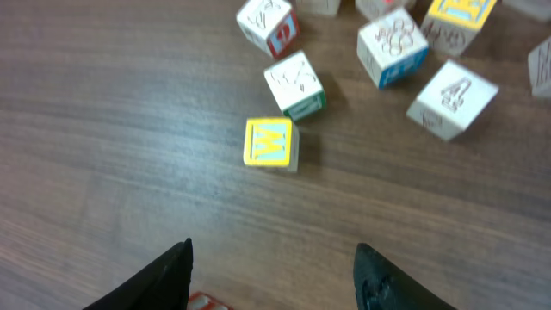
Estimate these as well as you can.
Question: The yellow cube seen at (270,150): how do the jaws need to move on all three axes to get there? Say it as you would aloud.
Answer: left: zero centimetres, up: zero centimetres, forward: nine centimetres

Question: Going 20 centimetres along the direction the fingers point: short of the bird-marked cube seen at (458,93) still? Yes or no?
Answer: no

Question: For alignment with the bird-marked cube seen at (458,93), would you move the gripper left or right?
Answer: right

